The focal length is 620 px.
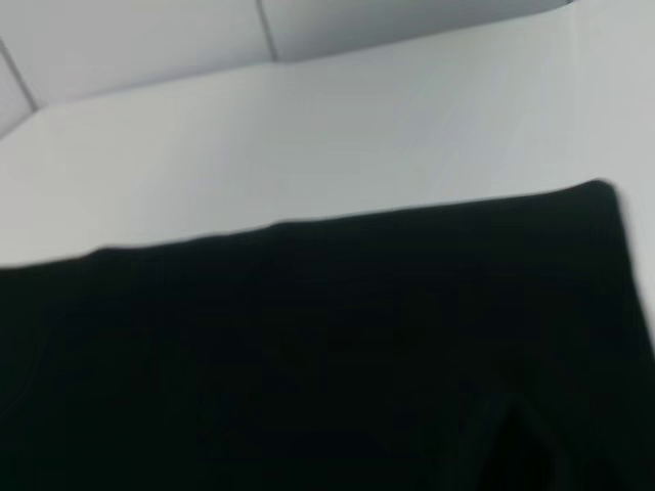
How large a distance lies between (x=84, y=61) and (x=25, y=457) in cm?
67.9

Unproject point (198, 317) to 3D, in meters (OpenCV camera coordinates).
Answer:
(-0.092, 0.048, 0.424)

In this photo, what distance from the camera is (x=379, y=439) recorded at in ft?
0.997

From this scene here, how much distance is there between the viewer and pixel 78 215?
0.617 meters

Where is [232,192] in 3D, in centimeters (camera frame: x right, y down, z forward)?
(-9.3, -5.0, 57.1)

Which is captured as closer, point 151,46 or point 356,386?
point 356,386

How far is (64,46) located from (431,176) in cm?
63.2

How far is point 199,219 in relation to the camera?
21.44 inches

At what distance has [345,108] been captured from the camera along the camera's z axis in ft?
2.178

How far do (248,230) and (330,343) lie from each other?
6.58 inches

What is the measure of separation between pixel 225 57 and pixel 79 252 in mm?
399

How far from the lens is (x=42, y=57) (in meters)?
0.896

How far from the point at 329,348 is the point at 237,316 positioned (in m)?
0.079

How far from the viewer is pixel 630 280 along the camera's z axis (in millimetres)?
347

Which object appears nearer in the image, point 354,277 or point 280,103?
point 354,277

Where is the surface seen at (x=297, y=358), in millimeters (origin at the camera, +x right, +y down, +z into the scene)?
(-21, 66, 365)

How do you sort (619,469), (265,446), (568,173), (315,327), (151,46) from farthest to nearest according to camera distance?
(151,46), (568,173), (315,327), (265,446), (619,469)

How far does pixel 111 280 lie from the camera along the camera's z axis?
0.493 metres

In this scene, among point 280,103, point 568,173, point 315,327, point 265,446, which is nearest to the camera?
point 265,446

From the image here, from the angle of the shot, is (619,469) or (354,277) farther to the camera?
(354,277)

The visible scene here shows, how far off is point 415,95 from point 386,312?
13.25 inches

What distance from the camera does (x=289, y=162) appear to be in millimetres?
593

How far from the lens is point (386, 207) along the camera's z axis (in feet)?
1.579
